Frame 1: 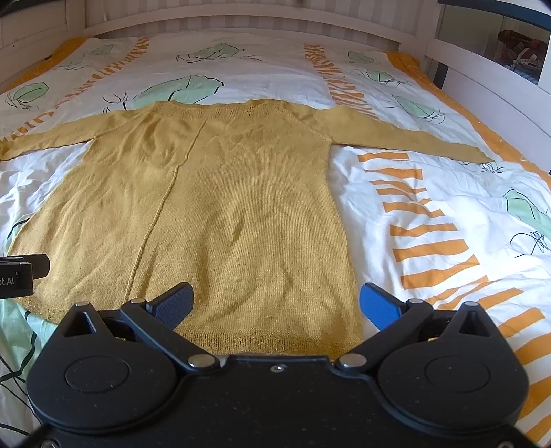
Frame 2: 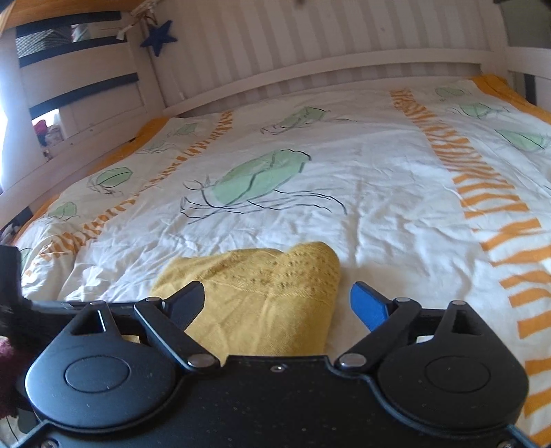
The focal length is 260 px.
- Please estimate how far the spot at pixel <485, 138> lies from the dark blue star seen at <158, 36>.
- 164.8 cm
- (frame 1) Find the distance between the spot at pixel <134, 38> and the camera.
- 90.4 cm
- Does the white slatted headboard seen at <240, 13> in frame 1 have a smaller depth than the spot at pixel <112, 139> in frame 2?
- yes
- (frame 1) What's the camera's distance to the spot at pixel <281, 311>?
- 19.1 cm
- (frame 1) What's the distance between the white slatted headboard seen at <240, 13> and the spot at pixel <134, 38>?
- 56.7 cm
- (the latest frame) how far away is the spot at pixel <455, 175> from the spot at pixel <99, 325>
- 42.7 cm
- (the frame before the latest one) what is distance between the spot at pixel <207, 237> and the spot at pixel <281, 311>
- 9.6 cm
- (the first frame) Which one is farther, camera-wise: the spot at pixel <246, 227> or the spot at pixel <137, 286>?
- the spot at pixel <246, 227>
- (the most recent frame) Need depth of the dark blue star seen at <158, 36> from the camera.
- 109.2 cm
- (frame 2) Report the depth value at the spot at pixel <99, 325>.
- 7.1 cm
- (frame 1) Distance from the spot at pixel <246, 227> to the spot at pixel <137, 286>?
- 11.5 cm
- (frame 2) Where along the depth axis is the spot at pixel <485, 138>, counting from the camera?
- 40.6 cm
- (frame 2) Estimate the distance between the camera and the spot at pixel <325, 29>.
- 94.8 cm
